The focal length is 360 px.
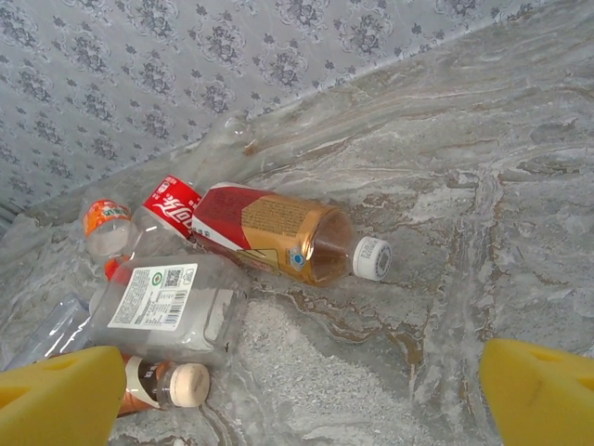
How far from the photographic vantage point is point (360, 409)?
242mm

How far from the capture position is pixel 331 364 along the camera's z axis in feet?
0.878

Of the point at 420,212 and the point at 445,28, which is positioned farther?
the point at 445,28

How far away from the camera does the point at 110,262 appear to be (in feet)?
1.303

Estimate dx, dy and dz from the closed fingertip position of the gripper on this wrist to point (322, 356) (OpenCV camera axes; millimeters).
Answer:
(17, 65, 181)

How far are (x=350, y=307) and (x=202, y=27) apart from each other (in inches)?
15.32

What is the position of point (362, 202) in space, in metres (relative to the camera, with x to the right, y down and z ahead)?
(0.061, -0.020, 0.344)

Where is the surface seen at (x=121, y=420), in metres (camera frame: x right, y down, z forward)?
(-0.158, 0.176, 0.320)

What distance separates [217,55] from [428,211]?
1.152 ft

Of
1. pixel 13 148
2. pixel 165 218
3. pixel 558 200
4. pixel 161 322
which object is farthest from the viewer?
pixel 13 148

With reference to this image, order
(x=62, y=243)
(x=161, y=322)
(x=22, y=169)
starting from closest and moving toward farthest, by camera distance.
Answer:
1. (x=161, y=322)
2. (x=62, y=243)
3. (x=22, y=169)

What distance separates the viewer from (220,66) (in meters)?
0.493

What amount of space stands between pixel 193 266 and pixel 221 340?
2.67 inches

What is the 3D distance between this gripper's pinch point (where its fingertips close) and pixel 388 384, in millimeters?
177

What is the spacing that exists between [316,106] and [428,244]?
261 millimetres

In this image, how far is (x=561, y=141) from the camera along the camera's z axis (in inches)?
11.38

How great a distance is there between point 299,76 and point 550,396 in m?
0.495

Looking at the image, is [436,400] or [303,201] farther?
[303,201]

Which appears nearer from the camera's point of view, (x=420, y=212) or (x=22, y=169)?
(x=420, y=212)

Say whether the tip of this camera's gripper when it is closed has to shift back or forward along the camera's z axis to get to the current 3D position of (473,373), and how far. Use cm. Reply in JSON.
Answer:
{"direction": "forward", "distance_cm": 13.1}

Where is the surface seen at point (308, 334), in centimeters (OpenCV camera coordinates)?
(0.8, 8.9, 29.0)

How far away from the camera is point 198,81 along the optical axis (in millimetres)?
512

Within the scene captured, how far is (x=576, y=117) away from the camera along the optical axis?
0.296m

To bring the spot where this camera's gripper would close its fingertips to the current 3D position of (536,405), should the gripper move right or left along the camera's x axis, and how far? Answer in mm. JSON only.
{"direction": "right", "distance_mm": 48}

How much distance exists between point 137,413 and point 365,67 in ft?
1.553

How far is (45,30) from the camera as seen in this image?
46.2cm

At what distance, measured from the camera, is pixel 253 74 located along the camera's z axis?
501 mm
